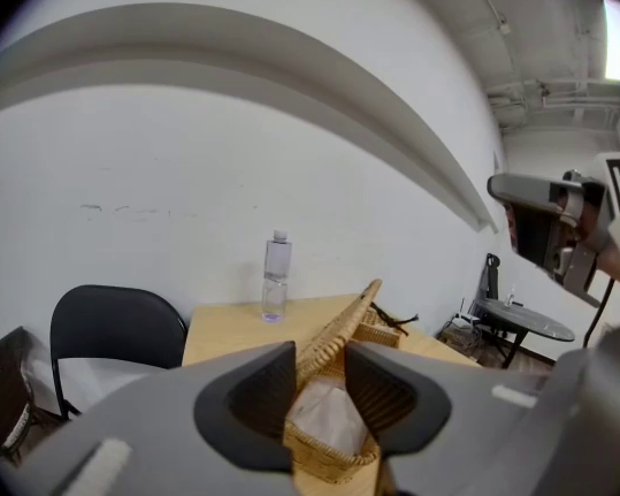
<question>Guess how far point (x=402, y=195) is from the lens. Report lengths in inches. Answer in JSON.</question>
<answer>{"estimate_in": 28.6}</answer>
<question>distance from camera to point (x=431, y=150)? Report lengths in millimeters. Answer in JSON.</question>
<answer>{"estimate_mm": 659}</answer>
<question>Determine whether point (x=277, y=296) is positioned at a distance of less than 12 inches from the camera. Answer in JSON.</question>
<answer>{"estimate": false}</answer>
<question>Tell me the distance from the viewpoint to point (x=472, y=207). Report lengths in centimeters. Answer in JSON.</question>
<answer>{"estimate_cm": 118.1}</answer>
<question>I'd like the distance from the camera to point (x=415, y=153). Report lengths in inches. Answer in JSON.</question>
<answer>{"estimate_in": 28.9}</answer>
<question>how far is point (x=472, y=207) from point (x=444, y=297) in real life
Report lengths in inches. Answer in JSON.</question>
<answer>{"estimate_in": 33.5}</answer>
